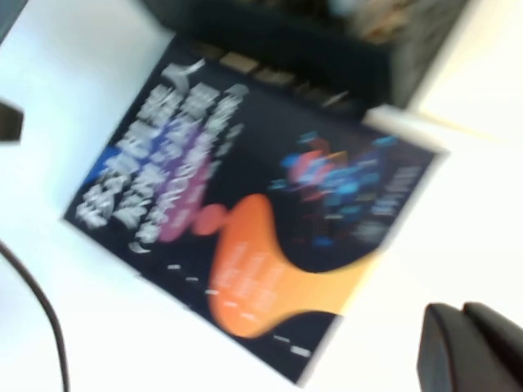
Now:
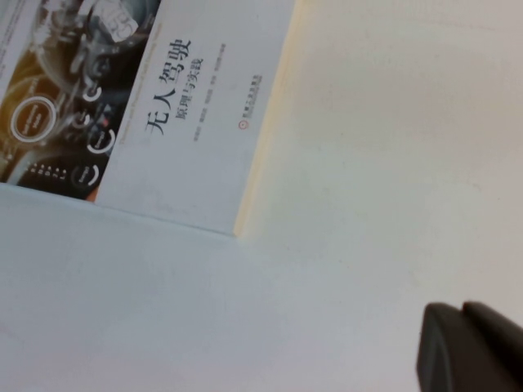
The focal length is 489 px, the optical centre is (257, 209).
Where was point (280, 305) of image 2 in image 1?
out of view
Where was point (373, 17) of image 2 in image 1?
out of view
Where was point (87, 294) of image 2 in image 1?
out of view
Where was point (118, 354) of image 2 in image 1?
out of view
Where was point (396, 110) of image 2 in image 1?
out of view
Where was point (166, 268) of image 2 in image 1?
out of view
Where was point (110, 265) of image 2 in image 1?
out of view
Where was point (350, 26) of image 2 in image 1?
out of view
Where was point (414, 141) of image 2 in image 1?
out of view
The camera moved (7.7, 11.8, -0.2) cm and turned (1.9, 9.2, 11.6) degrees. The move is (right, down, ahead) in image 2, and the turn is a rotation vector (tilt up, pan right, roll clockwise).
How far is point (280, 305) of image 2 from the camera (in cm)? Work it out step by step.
Same point in image 1: out of view, so can't triangulate
Depth by eye ≈ 30.1 cm
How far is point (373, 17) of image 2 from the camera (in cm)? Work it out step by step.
Same point in image 1: out of view, so can't triangulate
Depth by eye ≈ 34.2 cm
